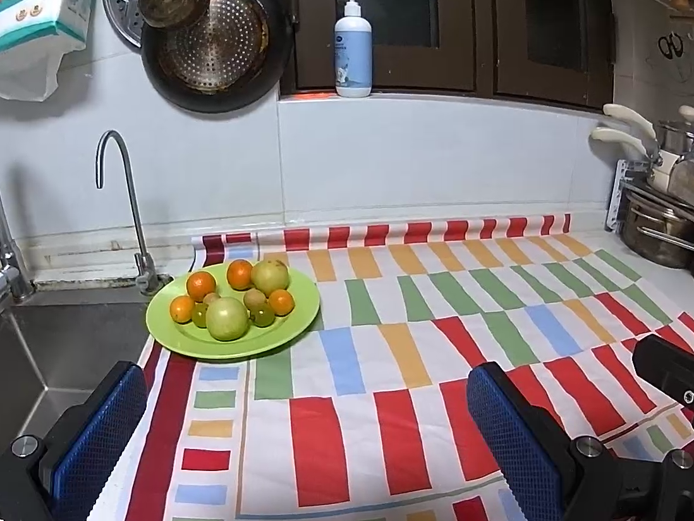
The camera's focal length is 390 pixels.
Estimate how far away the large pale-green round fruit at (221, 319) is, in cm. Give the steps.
Actual span ≈ 4.8 cm
Opposite edges: (205, 319), (248, 319)
Span in the image = 248 - 205 = 43 px
Distance from the camera = focal length · actual span / span in the image = 390 · 4.8 / 43 = 43.5 cm
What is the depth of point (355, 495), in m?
0.25
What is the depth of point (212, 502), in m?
0.25
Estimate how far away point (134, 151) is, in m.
0.58
